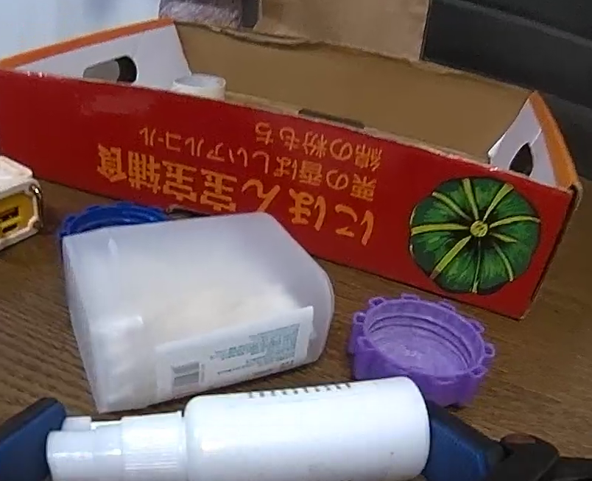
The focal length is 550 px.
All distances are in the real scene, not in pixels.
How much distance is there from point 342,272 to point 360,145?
65mm

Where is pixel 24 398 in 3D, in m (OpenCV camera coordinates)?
(-0.094, 0.055, 0.169)

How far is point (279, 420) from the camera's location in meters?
0.118

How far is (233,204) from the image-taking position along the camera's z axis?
27.5 cm

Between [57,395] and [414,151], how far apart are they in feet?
0.565

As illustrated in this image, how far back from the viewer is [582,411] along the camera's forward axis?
0.664 feet

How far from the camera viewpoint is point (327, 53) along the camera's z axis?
448mm

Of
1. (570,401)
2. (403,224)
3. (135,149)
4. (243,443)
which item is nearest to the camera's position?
(243,443)

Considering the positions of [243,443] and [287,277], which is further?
[287,277]

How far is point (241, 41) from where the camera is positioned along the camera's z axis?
468mm

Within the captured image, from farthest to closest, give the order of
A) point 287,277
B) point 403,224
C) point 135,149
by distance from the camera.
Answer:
point 135,149 > point 403,224 > point 287,277

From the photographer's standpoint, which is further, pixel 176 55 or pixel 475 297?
pixel 176 55

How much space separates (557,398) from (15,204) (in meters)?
0.266

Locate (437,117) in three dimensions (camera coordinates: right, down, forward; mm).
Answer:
(119, -103, 442)

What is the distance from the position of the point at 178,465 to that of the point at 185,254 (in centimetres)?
8.7

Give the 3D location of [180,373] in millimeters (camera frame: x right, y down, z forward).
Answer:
(-35, 40, 161)

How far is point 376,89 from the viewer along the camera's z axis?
449mm

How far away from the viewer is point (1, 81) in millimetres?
286

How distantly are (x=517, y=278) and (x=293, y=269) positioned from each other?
117 millimetres

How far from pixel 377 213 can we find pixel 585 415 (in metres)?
0.131

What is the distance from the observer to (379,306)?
206mm

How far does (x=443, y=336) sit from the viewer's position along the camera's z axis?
19.8cm
